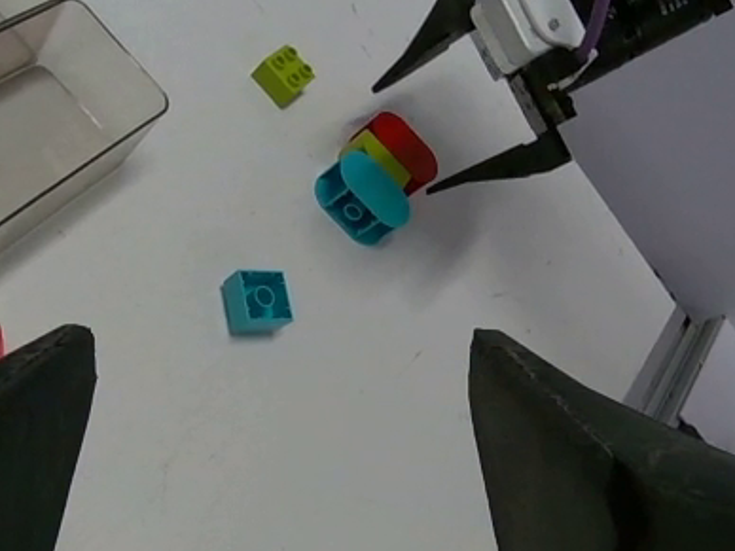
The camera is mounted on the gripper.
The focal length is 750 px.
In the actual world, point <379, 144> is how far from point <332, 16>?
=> My estimate is 14.9 centimeters.
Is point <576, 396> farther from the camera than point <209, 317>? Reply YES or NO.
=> NO.
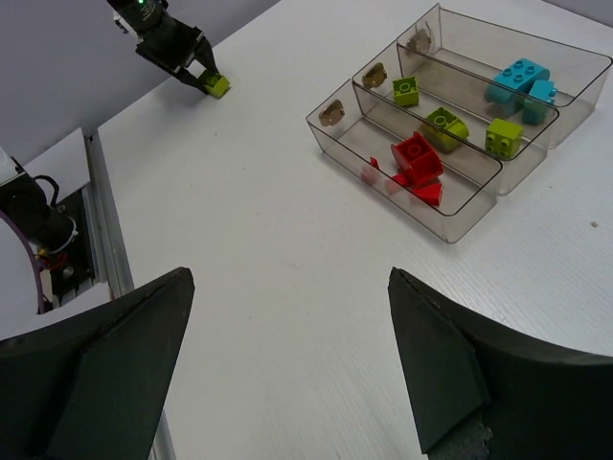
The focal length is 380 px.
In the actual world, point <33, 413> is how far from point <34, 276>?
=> My estimate is 67.1 centimeters.
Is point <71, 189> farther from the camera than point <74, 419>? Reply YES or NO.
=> YES.
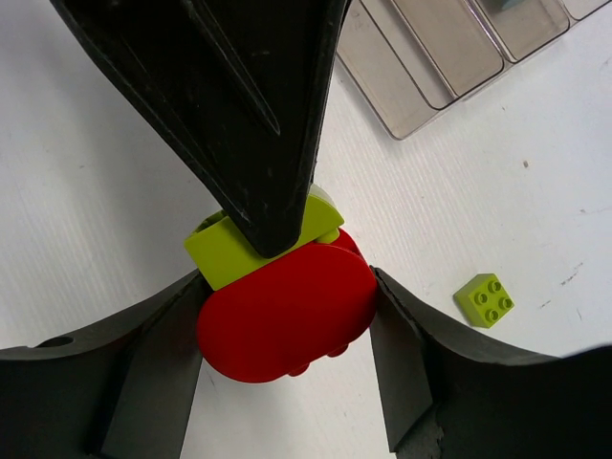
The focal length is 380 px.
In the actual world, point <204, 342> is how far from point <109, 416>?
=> My estimate is 5.3 centimeters.
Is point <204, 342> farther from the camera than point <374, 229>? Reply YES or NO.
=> NO.
